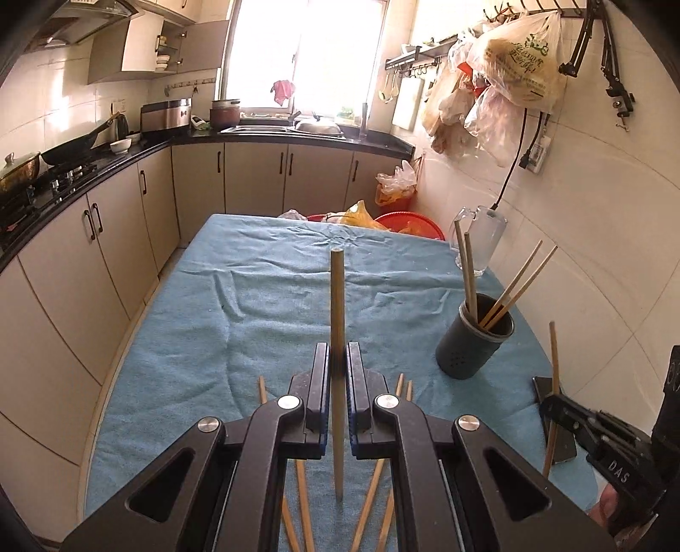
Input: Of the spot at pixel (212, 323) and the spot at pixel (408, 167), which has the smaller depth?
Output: The spot at pixel (212, 323).
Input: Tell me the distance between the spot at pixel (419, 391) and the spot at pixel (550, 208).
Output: 583mm.
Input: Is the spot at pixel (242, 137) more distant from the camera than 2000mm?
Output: No.
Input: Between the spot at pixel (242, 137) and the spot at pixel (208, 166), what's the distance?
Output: 266mm.
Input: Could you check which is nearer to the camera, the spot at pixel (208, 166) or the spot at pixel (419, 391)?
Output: The spot at pixel (419, 391).
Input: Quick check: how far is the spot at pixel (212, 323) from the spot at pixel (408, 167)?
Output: 1173mm.
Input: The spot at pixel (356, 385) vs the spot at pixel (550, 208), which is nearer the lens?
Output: The spot at pixel (356, 385).
